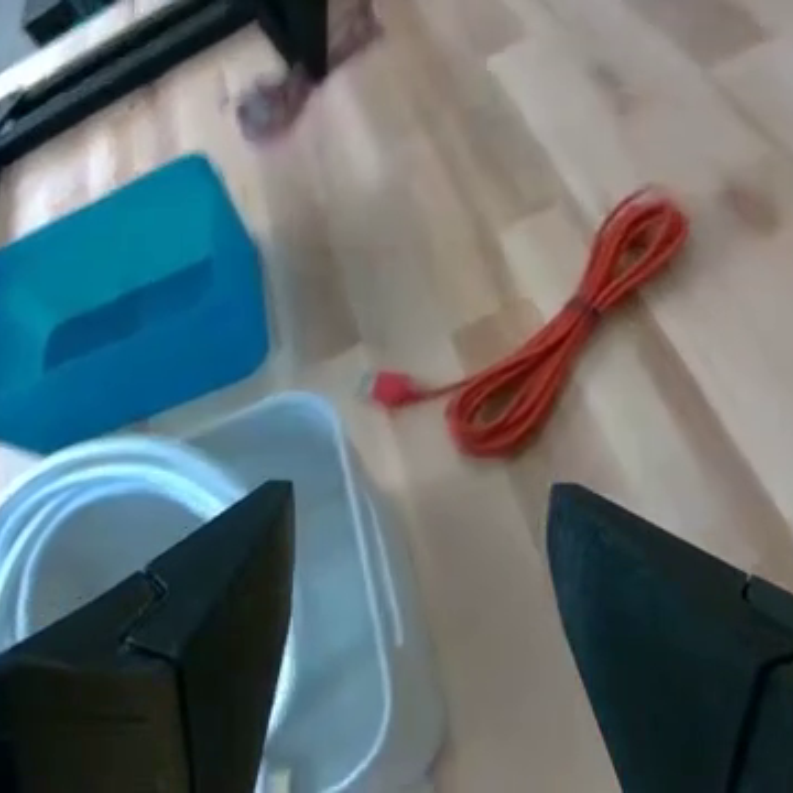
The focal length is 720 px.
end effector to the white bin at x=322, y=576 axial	7.2 inches.
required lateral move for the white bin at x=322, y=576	Left.
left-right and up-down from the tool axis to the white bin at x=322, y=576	Left by 1.2 inches, down by 5.1 inches.
